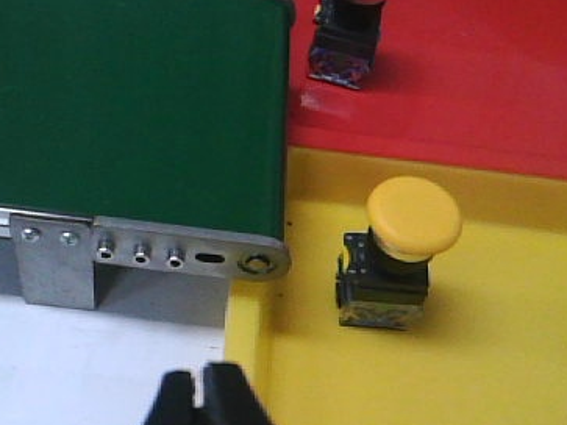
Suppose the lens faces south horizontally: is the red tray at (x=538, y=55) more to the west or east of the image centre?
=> west
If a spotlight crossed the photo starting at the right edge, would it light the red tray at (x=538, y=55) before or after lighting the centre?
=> before
